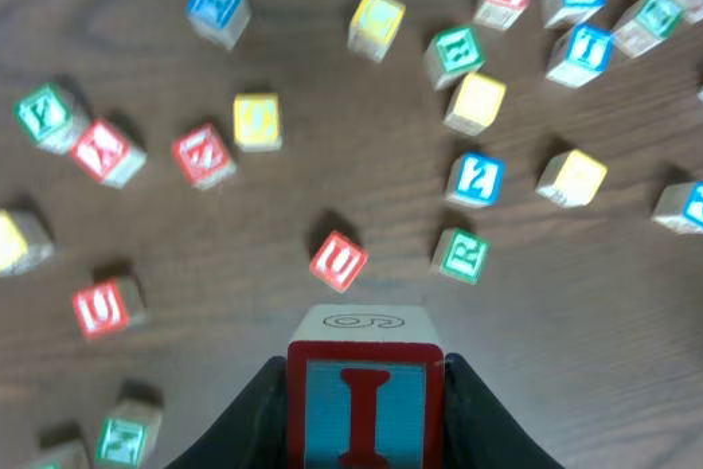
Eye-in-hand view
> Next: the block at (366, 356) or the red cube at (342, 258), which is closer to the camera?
the block
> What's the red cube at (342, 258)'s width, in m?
0.031 m
